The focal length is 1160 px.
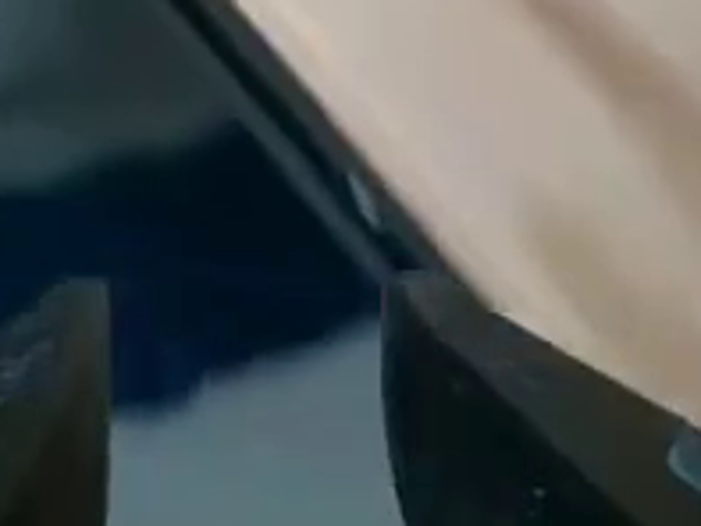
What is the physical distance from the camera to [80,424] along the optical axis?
7.1cm

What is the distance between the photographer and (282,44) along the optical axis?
0.273 metres

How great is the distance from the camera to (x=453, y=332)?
90 mm

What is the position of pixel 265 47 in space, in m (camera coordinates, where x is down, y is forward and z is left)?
(-0.052, 0.278, 0.021)

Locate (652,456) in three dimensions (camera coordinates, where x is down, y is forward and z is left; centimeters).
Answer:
(1.1, 7.3, -1.7)

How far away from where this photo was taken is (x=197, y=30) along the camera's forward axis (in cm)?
28.4

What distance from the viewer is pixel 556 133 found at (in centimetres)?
25.7

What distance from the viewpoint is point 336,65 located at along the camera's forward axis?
0.884 ft

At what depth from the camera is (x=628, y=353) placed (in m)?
0.271

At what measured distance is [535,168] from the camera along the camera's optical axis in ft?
0.859

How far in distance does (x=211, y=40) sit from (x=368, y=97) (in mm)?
44

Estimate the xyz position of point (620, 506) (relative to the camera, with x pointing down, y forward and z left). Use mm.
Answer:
(13, 67, -14)

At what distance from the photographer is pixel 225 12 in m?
0.276
